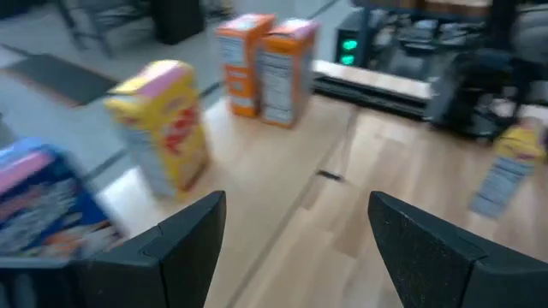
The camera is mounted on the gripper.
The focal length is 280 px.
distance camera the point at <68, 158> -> 180 millimeters
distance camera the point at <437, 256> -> 68 millimeters
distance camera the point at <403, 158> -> 537 millimeters
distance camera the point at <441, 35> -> 2529 millimeters
